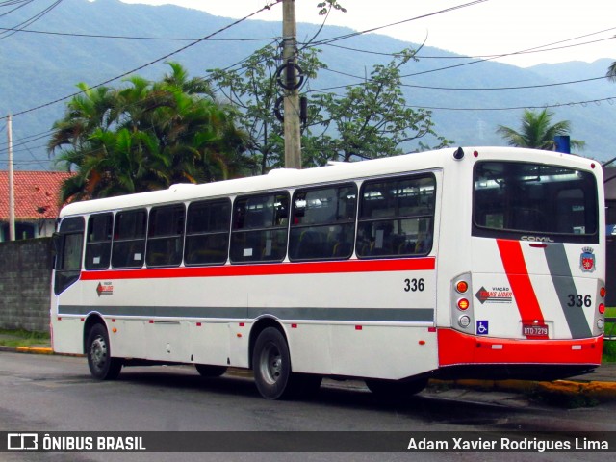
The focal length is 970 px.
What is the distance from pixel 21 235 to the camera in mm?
53000

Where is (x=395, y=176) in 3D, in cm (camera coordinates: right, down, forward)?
(101, -63, 1125)

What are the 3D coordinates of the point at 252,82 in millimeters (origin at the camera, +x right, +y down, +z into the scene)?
(-1694, -4552, 29812)

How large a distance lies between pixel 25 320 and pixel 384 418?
21.5 m

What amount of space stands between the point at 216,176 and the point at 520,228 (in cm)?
1624

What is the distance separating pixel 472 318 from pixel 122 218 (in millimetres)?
7666

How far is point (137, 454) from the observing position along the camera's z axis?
29.7ft

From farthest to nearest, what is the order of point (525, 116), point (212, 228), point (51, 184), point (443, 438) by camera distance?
point (51, 184)
point (525, 116)
point (212, 228)
point (443, 438)

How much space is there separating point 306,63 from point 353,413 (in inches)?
753

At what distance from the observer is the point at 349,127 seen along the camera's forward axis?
29.4 meters

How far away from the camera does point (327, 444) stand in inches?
368

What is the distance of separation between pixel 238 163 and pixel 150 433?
17206 mm

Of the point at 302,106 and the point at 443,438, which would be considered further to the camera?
the point at 302,106

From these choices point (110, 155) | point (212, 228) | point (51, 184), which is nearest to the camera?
point (212, 228)

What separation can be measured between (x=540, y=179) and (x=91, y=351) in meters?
8.86

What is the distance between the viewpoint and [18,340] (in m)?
28.1

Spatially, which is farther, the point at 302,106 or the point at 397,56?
the point at 397,56

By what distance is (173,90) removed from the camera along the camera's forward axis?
26.7m

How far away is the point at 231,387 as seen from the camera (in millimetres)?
15219

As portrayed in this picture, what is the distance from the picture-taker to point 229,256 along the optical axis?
13.7 m

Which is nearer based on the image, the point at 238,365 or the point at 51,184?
the point at 238,365

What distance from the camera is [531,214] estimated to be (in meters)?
10.9

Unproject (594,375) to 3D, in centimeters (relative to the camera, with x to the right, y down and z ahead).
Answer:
(397, 201, 1350)
